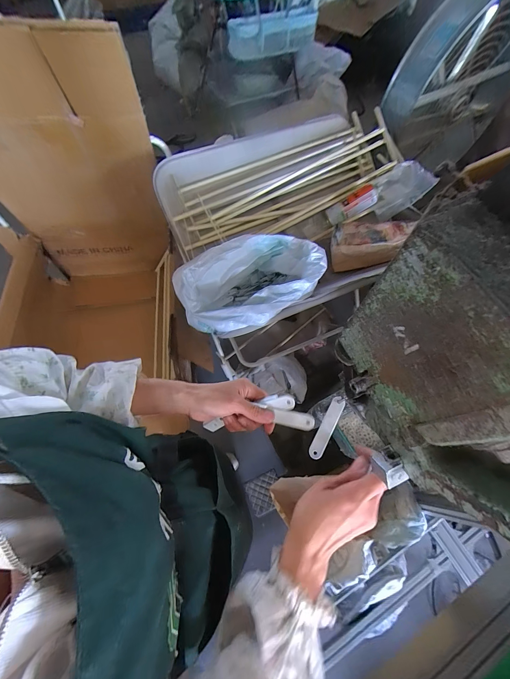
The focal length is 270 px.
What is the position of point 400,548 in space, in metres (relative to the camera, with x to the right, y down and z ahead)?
(0.556, 0.796, 1.042)

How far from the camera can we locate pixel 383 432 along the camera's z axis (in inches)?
9.50

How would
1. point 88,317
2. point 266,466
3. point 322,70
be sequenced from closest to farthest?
point 266,466
point 88,317
point 322,70

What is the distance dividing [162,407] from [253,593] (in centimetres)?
22.3

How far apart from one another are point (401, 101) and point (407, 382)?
1694 millimetres

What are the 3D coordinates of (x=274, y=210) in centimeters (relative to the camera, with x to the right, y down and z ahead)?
(6.7, -44.1, 93.4)

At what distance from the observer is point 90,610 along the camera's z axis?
0.136 m

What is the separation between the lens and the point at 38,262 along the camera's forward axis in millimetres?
1343

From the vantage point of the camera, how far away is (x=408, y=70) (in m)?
1.176

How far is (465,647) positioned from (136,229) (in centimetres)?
165.3

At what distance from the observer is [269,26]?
6.065 feet

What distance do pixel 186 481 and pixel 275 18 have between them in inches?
109.77

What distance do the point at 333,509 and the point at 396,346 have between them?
202mm

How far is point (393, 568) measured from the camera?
101.6 cm

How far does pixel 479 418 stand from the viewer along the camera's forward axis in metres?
0.128

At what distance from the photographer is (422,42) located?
1.116m

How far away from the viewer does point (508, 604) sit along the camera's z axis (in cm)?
50.2

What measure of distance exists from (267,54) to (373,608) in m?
3.241

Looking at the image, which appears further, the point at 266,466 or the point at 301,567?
the point at 266,466

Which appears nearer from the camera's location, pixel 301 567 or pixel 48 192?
pixel 301 567

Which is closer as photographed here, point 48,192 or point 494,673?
point 494,673

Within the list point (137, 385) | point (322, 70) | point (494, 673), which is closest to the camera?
point (137, 385)

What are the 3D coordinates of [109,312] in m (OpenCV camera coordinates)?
(-0.801, -0.149, 1.502)
